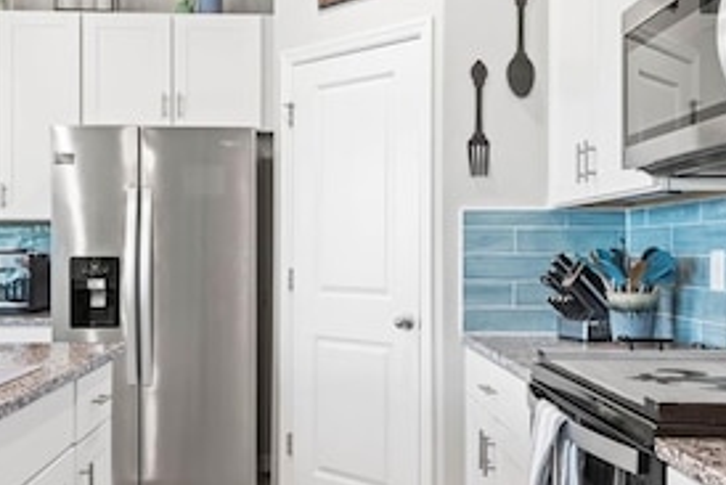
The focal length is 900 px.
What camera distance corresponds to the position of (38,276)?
4129mm

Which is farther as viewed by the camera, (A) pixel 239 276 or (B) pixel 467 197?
(A) pixel 239 276

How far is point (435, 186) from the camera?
3309mm

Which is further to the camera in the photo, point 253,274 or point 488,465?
point 253,274

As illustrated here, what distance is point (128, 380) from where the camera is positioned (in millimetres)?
3841

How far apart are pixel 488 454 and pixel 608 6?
136 centimetres

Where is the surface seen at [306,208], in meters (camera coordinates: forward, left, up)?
(3.77, 0.24, 0.14)

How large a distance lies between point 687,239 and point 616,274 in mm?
245

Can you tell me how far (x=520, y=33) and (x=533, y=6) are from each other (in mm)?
115

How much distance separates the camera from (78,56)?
419 cm

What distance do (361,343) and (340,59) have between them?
115 cm

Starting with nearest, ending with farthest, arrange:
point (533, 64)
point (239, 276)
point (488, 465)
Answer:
point (488, 465)
point (533, 64)
point (239, 276)

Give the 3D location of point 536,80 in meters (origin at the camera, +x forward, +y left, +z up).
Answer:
(3.29, -0.62, 0.58)

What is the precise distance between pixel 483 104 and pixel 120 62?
1.85 meters

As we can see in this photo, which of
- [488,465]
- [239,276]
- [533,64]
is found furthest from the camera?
[239,276]

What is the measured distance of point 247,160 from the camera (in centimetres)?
389

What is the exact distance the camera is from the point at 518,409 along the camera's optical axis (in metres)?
2.39

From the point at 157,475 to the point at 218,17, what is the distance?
2102 mm

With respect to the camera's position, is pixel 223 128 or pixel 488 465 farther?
pixel 223 128

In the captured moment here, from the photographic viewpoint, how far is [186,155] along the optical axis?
3867 mm

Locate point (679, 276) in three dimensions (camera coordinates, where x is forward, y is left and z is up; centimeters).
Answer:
(281, -97, -11)

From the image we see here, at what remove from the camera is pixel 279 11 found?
12.9 feet

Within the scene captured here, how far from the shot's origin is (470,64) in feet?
10.8
